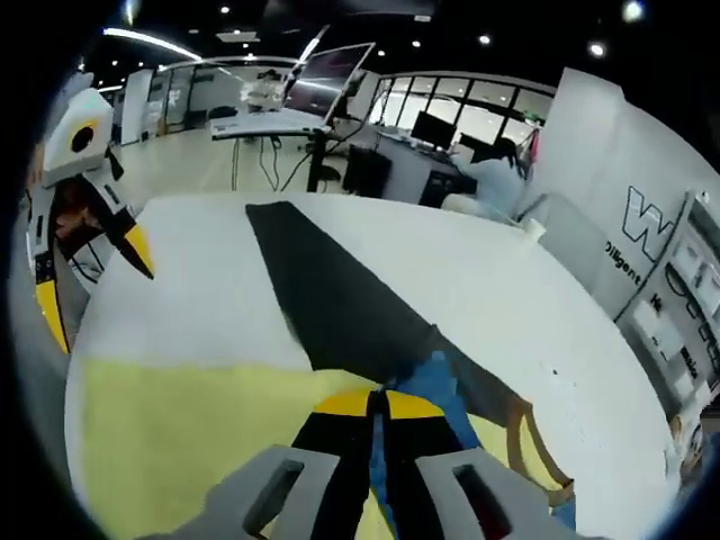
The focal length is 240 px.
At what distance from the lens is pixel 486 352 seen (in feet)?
0.815

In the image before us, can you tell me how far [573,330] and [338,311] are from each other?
1.536 feet

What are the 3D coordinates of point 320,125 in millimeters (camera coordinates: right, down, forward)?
(-117, -342, 429)

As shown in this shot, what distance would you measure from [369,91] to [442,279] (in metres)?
6.363

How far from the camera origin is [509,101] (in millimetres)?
2391

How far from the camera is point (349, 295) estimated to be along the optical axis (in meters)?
0.257

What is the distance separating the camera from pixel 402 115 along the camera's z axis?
4.515m

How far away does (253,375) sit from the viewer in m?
0.157

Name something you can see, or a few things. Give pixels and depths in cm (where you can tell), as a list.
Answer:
- black strip (326, 293): 25.0 cm
- blue fabric (432, 383)
- yellow garment (191, 428)

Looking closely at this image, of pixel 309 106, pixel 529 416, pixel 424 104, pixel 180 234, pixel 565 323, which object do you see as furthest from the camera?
pixel 424 104

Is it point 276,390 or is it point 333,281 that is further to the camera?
point 333,281

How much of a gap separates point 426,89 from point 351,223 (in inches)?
209.99

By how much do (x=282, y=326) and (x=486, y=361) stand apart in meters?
0.218

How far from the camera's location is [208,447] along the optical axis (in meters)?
0.102

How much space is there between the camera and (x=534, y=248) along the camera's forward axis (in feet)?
2.248

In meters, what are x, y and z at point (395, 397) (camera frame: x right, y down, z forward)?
(0.010, 0.052, 0.098)

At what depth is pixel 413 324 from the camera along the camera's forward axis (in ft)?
0.824

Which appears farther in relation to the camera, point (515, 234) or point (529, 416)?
point (515, 234)
